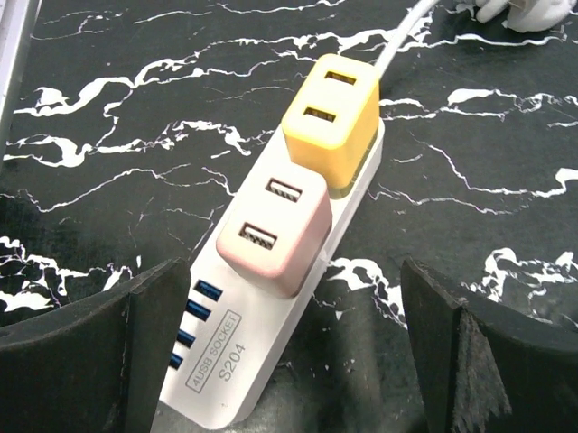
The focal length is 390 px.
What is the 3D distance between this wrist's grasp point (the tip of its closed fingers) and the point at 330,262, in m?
0.054

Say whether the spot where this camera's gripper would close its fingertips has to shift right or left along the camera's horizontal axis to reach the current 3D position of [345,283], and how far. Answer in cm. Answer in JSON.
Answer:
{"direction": "right", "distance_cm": 2.7}

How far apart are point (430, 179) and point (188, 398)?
0.516 feet

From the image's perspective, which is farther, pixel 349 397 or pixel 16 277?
pixel 16 277

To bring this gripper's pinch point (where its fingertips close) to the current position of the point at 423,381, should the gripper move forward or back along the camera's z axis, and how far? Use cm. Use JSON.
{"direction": "back", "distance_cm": 2.9}

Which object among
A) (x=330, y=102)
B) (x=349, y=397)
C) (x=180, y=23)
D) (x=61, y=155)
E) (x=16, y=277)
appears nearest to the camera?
(x=330, y=102)

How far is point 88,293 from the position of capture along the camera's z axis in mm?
210

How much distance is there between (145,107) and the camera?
9.80 inches

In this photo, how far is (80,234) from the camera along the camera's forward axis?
223mm

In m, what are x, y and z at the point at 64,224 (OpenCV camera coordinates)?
(-0.126, 0.004, 0.227)

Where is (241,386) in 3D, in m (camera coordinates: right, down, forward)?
(-0.019, 0.067, 0.155)

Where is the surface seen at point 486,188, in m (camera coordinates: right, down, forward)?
(0.106, -0.015, 0.203)

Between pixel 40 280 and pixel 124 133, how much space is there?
0.313ft

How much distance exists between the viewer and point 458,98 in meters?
0.224

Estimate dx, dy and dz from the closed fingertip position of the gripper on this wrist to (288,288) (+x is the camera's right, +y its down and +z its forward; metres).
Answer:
(-0.002, 0.007, -0.007)

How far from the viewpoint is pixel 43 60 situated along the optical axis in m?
0.274

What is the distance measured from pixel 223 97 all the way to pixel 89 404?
19.6cm

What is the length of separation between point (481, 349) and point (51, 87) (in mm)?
292

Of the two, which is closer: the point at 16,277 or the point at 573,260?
the point at 573,260

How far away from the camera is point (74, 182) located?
0.773 feet

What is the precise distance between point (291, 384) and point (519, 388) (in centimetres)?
13.2

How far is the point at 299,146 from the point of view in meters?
0.144

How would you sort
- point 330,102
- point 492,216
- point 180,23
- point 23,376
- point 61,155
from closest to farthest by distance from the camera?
point 23,376
point 330,102
point 492,216
point 61,155
point 180,23

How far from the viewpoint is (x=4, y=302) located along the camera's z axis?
21.4 cm

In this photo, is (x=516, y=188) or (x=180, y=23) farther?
(x=180, y=23)

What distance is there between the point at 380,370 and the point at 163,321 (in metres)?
0.104

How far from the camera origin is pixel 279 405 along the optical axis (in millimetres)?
179
